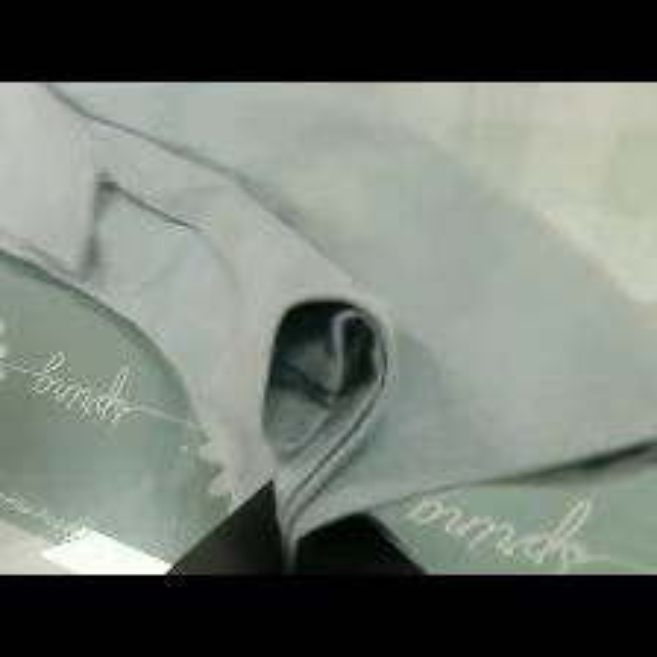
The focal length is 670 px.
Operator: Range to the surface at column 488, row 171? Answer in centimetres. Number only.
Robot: 35.0
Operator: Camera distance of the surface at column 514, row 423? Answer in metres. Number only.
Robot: 0.347
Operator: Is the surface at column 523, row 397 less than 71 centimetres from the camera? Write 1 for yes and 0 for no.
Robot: 1
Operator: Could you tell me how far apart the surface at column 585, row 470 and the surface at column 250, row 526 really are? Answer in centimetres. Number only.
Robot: 24.8
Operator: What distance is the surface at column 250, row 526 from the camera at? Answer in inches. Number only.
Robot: 6.1
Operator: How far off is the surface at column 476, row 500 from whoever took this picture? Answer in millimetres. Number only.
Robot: 369
